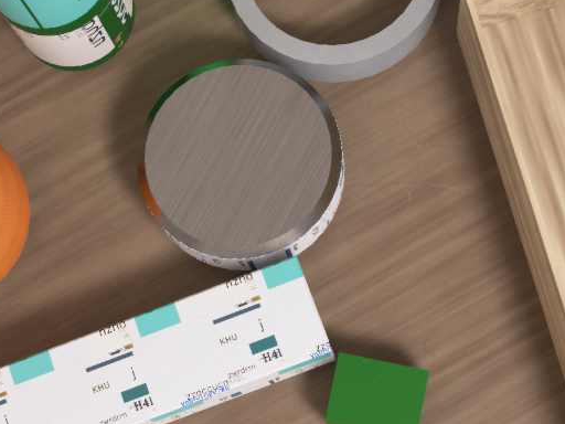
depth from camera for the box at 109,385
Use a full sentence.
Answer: The distance from the camera to the box at 109,385 is 55.1cm.
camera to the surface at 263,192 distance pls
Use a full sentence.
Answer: The scene depth at the surface at 263,192 is 56.3cm.
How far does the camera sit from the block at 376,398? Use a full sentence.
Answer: The range from the camera to the block at 376,398 is 55.1cm.
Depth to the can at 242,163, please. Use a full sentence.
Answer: The photo places the can at 242,163 at a depth of 56.6cm.
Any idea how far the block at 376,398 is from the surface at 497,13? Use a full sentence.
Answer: The vector from the block at 376,398 to the surface at 497,13 has a length of 17.0cm.
